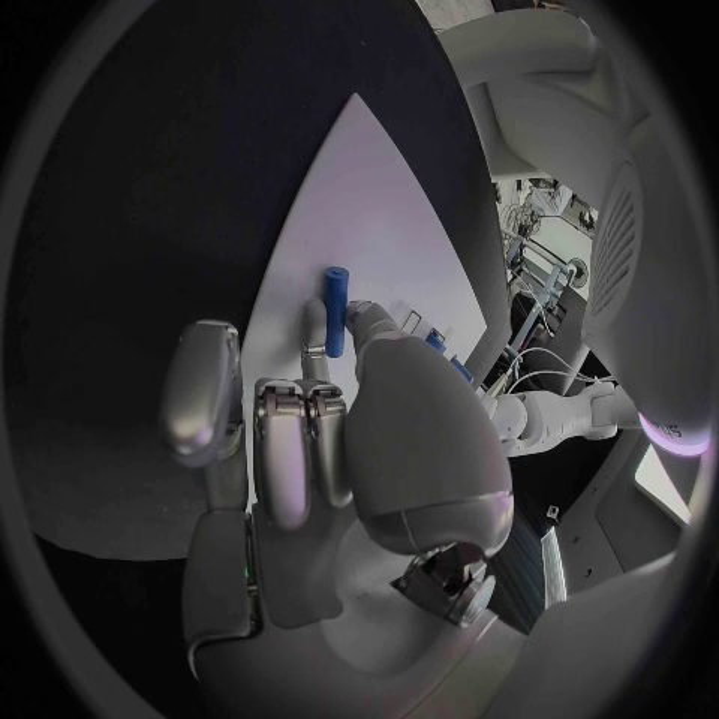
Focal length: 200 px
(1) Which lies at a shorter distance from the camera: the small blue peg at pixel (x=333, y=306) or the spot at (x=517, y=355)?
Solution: small blue peg at pixel (x=333, y=306)
